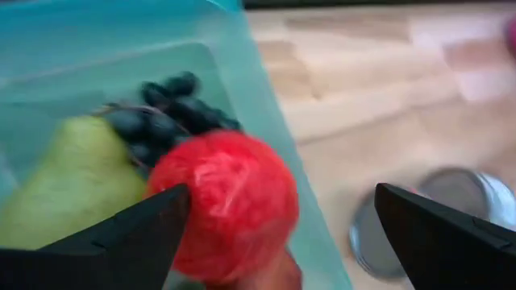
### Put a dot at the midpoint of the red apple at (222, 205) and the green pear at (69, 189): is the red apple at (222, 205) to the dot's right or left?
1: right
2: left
1

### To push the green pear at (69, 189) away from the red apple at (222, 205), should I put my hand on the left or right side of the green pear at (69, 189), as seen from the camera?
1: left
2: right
2

